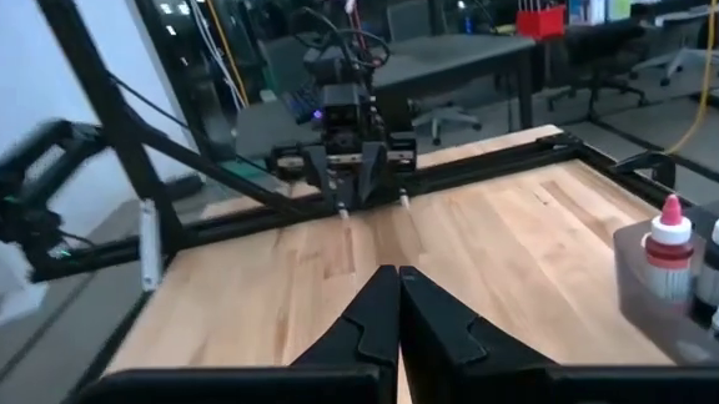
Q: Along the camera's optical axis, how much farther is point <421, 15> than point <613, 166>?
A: 275.2 centimeters.
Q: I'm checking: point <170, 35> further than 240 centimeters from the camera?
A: Yes.
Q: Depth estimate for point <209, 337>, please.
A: 49.4 centimeters.
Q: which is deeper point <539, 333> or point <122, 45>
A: Point <122, 45>.
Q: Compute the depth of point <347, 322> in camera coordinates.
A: 7.1 centimeters.
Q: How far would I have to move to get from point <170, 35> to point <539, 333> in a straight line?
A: 400.1 centimeters.
